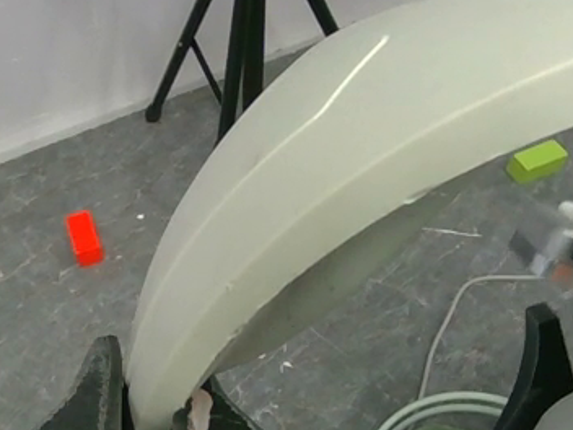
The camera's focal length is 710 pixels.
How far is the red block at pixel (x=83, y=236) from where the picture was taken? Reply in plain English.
The red block at pixel (x=83, y=236) sits about 0.685 metres away.

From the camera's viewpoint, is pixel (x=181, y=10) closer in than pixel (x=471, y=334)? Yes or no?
no

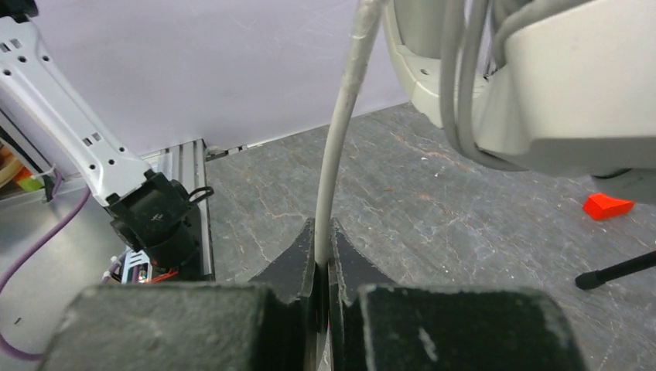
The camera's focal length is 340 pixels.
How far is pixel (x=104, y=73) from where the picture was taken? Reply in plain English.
Pixel (x=104, y=73) sits about 0.594 metres away.

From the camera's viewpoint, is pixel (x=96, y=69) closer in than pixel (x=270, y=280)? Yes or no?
no

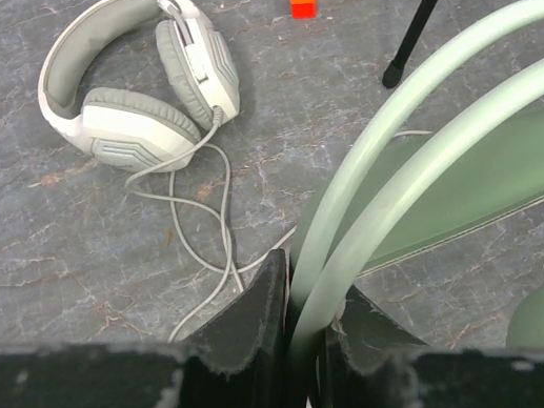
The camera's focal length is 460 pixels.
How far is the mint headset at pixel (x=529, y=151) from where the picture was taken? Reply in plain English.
The mint headset at pixel (x=529, y=151) sits about 0.103 metres away.

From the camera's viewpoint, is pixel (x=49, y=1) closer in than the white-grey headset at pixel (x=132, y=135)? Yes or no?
no

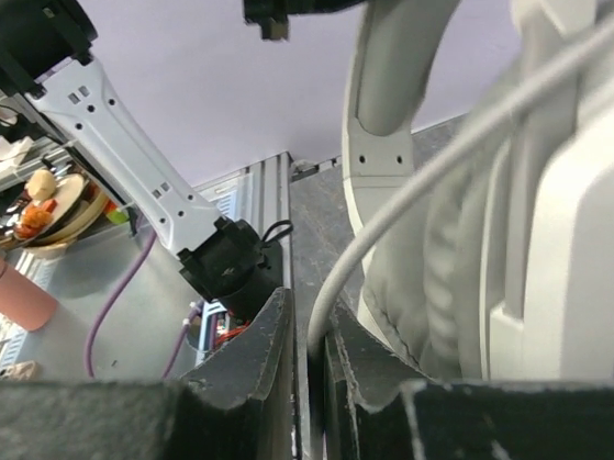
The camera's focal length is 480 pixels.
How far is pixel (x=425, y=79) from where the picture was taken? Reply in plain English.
Pixel (x=425, y=79) sits about 0.225 metres away.

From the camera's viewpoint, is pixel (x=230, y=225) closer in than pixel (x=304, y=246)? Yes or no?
yes

